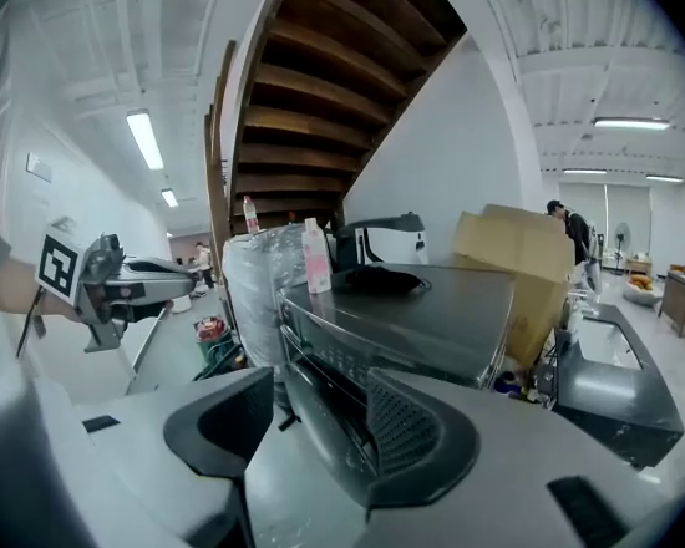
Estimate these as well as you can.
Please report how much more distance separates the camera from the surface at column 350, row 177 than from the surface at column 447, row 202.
0.53 m
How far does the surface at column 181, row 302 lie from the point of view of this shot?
2.74 m
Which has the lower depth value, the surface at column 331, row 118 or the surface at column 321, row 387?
the surface at column 321, row 387
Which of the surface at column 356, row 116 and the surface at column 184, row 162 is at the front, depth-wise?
the surface at column 356, row 116
